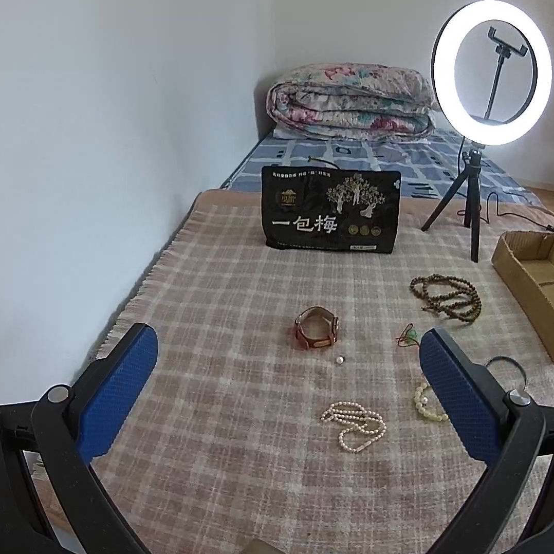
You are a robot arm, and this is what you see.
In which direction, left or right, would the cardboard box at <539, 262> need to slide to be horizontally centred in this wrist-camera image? left
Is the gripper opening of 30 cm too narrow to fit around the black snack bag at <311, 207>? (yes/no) no
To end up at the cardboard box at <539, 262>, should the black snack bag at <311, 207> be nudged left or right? right
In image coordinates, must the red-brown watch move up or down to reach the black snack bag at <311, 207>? up
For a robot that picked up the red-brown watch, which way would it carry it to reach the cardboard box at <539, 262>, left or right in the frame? right
